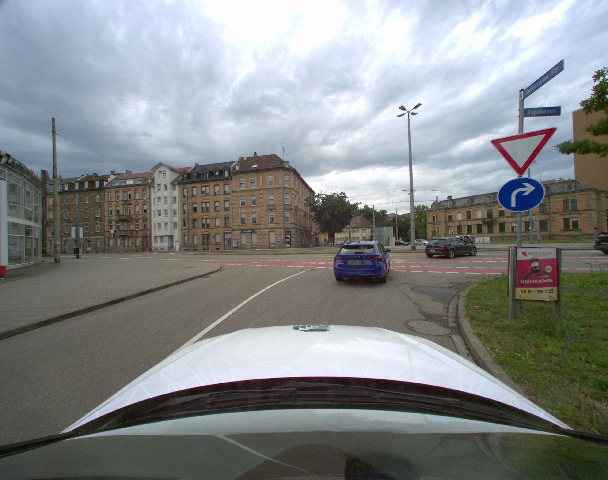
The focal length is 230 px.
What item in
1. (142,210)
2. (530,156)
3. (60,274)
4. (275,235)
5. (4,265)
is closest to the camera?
(530,156)

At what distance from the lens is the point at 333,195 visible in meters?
42.1

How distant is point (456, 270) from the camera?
9956 mm

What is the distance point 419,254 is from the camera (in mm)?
18452

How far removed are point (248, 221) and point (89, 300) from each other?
3927cm

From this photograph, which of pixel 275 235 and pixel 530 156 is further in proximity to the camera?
pixel 275 235

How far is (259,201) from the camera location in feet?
146

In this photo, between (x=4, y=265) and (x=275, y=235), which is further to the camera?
(x=275, y=235)

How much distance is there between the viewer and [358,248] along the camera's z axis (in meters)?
9.26

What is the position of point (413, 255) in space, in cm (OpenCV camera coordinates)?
(835, 130, 1811)

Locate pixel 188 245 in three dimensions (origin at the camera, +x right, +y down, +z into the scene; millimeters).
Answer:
(-24894, 1377, 47455)

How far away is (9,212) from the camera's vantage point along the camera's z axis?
1127 cm

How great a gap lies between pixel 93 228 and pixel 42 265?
151 feet

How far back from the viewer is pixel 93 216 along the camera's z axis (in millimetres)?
52923

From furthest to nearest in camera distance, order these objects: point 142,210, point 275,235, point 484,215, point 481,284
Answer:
point 484,215, point 142,210, point 275,235, point 481,284

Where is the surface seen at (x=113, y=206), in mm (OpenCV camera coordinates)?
(-44362, -7200, 51768)

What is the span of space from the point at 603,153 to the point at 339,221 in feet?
161

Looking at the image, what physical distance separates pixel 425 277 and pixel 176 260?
22.6m

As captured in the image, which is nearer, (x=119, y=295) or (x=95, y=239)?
(x=119, y=295)

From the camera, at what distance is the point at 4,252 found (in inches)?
430

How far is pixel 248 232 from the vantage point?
147 feet

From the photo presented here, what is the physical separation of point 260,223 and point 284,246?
22.2 ft

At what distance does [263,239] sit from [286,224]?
17.2ft
